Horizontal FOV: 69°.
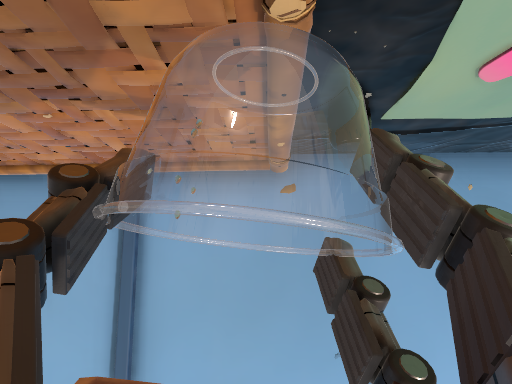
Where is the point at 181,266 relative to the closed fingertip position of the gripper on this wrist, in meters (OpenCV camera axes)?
(-0.085, 0.085, 0.300)

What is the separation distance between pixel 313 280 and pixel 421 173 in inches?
13.83

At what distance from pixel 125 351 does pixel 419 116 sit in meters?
0.399

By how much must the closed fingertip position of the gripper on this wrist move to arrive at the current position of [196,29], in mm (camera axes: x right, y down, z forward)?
(-26, -90, 45)

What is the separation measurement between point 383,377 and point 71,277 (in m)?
0.097

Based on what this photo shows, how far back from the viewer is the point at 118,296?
0.440 meters

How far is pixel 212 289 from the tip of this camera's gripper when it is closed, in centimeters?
31.8

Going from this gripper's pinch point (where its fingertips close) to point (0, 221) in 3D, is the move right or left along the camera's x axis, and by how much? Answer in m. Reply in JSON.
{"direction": "left", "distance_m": 0.056}

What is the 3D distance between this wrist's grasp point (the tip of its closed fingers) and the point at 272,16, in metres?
0.088

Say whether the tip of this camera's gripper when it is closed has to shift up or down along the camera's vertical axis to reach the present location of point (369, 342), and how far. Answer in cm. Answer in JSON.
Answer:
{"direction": "down", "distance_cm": 4.4}

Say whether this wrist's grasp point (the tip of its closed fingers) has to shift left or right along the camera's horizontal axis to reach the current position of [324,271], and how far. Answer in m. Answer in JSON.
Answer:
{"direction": "right", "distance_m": 0.036}

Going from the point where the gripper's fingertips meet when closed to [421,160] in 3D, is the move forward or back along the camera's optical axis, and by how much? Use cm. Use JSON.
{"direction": "back", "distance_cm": 2.7}

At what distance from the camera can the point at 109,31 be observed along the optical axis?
0.196 m

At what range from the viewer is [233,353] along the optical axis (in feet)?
1.402

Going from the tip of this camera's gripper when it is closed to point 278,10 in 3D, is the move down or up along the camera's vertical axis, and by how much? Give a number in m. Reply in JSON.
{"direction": "up", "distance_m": 0.085}

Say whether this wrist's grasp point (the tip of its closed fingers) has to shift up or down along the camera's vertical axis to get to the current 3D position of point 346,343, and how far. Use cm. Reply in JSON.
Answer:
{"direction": "down", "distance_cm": 4.9}

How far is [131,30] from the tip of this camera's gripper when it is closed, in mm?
117

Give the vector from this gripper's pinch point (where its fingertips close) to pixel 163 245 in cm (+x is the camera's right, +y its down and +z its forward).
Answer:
(-10.8, 6.0, 30.5)

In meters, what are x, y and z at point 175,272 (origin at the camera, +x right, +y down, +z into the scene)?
(-0.097, 0.097, 0.446)

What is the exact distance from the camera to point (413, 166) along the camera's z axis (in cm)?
11.5
